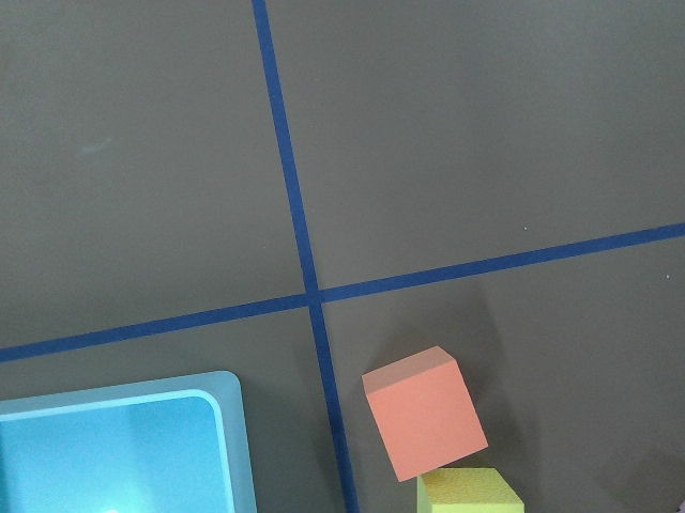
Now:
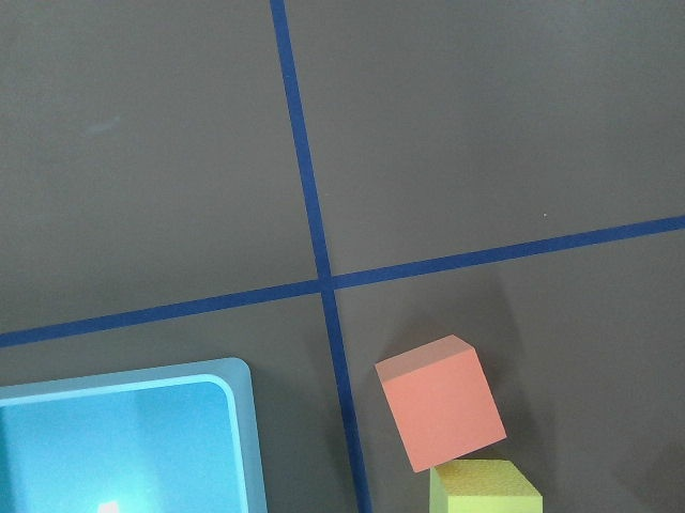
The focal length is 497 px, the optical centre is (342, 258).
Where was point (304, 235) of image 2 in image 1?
[292, 251]
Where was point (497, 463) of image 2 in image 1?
[482, 471]
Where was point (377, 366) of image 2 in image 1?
[363, 377]
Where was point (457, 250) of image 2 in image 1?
[441, 263]
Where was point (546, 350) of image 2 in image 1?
[528, 359]
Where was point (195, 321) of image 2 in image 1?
[186, 335]
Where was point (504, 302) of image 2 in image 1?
[487, 314]
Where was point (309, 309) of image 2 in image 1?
[298, 322]
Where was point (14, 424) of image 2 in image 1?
[13, 440]
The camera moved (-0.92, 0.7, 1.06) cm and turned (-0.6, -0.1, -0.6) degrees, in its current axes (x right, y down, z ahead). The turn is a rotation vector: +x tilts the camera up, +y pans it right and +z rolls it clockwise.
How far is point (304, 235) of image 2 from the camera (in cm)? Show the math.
In image 1: (292, 251)
Lens distortion: small
With the camera's turn undone = (292, 251) rotated by (0.6, 0.1, 0.6) degrees = (293, 245)
Shift in x = 293 - 304 = -11 px
Pixels from centre = 293 - 342 = -49 px
Depth = (focal length * move right - pixels from centre * move ahead) / shift = (497 * (-0.92) - (-49) * 1.06) / (-11) = (-457.24 - (-51.94)) / (-11) = -405.3 / (-11) = 36.8 cm
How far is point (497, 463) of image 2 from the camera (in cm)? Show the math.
In image 1: (482, 471)
Lens distortion: small
With the camera's turn undone = (482, 471) rotated by (0.6, 0.1, 0.6) degrees = (480, 466)
Shift in x = 480 - 497 = -17 px
Pixels from centre = 480 - 342 = 138 px
Depth = (focal length * move right - pixels from centre * move ahead) / shift = (497 * (-0.92) - 138 * 1.06) / (-17) = (-457.24 - 146.28) / (-17) = -603.52 / (-17) = 35.5 cm
